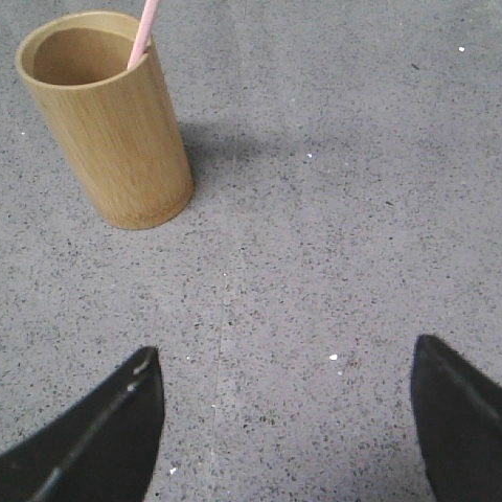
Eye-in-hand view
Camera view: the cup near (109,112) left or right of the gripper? I'd say left.
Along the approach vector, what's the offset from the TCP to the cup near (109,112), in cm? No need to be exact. Roughly 20 cm.
